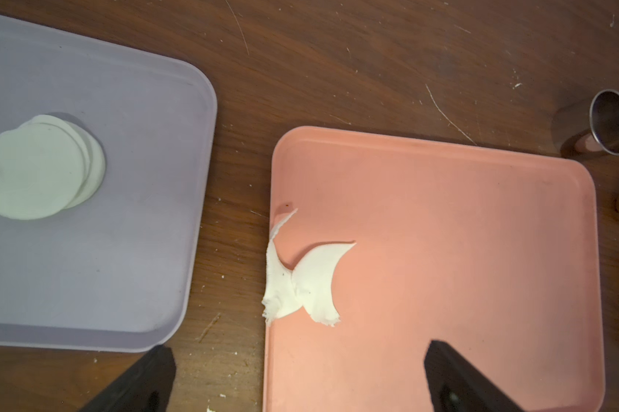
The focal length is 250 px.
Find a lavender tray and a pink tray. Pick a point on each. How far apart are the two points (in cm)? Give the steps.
Lavender tray: at (148, 256), depth ≈ 20.5 cm
Pink tray: at (470, 276), depth ≈ 26.9 cm
Offset across the image ≈ 31.6 cm
Depth offset = 26.9 − 20.5 = 6.4 cm
Distance = √(offset across the image² + depth offset²) = √(31.6² + 6.4²) = 32.2 cm
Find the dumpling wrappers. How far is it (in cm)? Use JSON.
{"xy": [37, 168], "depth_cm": 18.7}
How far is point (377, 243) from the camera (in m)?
0.250
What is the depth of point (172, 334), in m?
0.195
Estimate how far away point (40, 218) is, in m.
0.189
